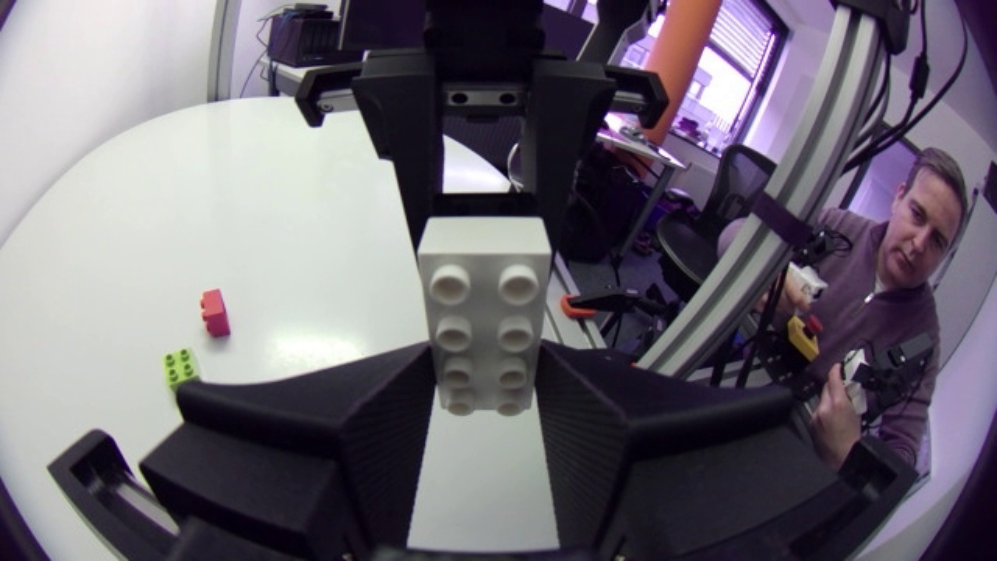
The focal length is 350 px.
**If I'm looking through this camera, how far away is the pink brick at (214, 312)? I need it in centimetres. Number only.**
24.5

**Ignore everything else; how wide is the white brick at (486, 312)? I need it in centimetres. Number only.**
3.0

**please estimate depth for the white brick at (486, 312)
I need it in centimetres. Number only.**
8.8

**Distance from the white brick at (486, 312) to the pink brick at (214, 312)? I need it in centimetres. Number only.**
28.7

